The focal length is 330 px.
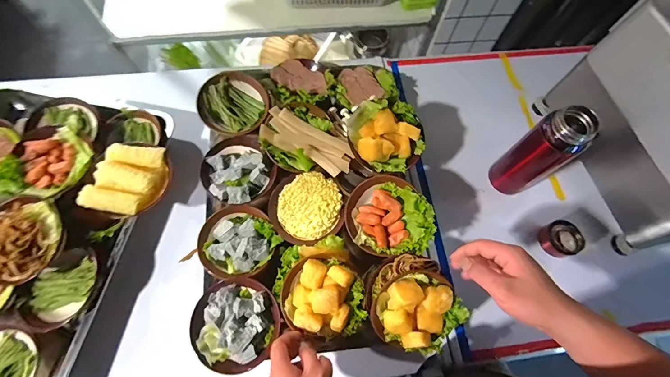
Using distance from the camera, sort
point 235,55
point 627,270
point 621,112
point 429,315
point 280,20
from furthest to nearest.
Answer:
point 235,55 → point 280,20 → point 627,270 → point 621,112 → point 429,315

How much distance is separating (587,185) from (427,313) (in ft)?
1.543

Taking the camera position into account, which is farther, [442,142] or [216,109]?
[442,142]

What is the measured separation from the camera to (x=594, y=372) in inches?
14.49

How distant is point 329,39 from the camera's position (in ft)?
4.888

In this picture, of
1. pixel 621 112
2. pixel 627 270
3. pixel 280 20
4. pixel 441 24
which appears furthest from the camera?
pixel 280 20

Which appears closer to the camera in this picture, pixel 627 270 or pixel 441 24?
pixel 627 270

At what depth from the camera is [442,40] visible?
1140mm

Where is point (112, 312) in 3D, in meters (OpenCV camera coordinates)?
(-0.488, 0.272, 0.731)

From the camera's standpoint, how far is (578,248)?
624 mm

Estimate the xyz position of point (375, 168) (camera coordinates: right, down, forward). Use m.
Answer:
(0.072, -0.035, 0.585)

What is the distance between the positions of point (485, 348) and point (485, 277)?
0.275 meters

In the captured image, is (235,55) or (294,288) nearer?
(294,288)

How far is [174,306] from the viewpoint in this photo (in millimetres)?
591

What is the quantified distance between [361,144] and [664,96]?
1.574ft

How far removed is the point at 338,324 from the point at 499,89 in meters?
0.648

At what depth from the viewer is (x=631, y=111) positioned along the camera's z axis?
567 mm

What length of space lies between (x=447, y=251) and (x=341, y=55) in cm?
136.6

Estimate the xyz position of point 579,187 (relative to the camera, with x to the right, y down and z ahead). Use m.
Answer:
(0.512, -0.001, 0.698)

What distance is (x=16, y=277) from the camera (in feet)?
1.670

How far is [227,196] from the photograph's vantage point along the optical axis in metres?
0.606

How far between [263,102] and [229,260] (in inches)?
12.20

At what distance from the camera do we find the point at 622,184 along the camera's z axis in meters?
0.628
